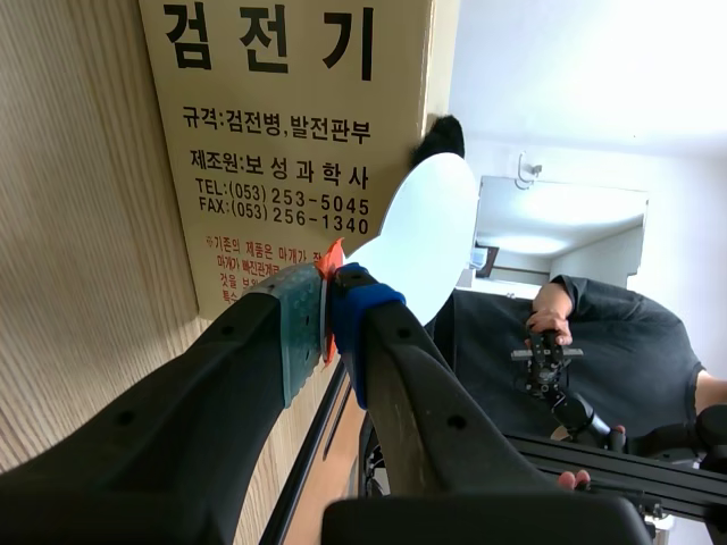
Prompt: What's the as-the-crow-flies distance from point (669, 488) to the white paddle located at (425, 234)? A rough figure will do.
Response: About 828mm apart.

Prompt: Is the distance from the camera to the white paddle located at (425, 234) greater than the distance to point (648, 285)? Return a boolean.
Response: False

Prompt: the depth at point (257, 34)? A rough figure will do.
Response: It's 145mm away.

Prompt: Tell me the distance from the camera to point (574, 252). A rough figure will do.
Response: The depth is 3099mm.

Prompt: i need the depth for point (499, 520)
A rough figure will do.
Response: Estimated at 41mm.

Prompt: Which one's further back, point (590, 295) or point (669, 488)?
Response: Point (590, 295) sits farther back.

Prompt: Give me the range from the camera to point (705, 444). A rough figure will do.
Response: 821mm, roughly.

